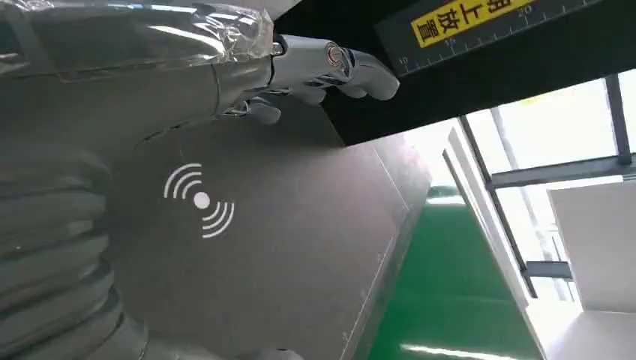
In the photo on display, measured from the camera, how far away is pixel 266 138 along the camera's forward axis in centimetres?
26.5

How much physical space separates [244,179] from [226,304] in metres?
0.09

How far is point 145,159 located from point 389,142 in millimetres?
297

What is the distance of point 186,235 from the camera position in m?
0.20

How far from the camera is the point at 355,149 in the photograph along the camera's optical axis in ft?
1.17

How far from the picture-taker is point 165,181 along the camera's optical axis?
0.649 ft

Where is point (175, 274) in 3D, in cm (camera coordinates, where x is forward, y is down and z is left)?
(19.2, 5.6, 8.9)

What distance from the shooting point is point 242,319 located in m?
0.22

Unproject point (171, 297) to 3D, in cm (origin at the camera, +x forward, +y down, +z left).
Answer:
(18.8, 6.9, 9.0)

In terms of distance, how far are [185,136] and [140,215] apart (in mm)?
60

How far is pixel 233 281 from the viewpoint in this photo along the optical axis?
220 millimetres

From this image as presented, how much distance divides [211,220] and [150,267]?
4.7 centimetres

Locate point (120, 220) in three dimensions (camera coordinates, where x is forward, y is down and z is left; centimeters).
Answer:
(17.6, 2.2, 11.2)

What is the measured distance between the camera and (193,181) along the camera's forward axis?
212mm

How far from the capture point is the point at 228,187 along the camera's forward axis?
0.23 metres

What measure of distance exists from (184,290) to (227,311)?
34 mm

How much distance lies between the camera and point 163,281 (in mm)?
187

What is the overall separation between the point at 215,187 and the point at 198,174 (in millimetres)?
15
